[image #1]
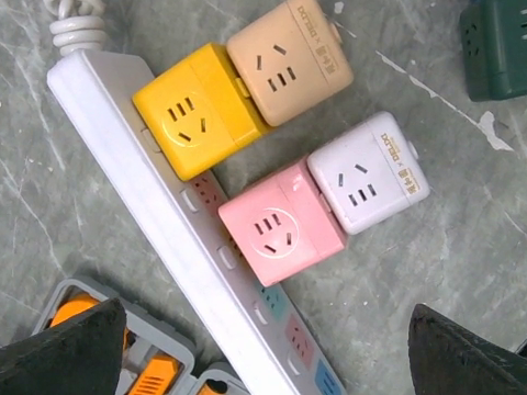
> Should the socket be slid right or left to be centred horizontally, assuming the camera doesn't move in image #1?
right
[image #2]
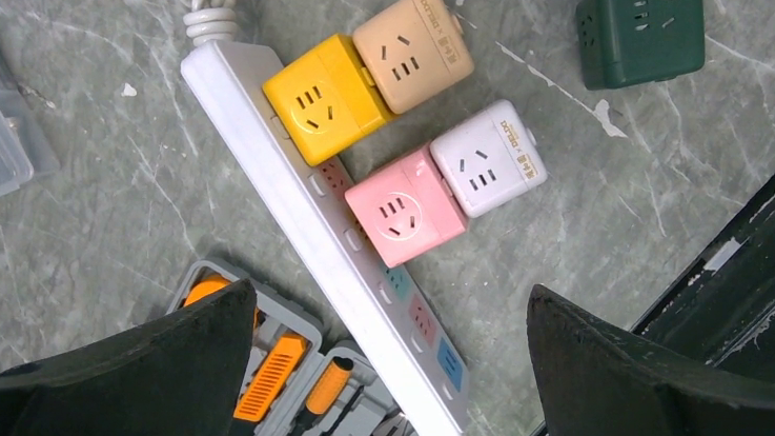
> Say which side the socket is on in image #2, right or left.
left
